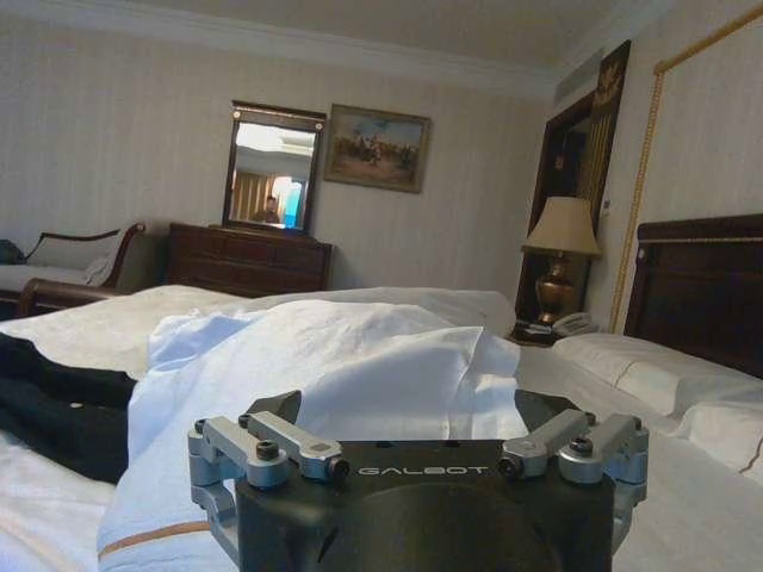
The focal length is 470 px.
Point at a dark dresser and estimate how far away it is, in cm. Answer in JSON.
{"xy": [242, 262], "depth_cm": 331.9}
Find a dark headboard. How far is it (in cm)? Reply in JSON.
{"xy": [698, 285], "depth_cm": 176.4}
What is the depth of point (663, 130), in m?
2.191
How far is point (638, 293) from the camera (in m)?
2.106
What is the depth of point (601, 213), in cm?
266.1
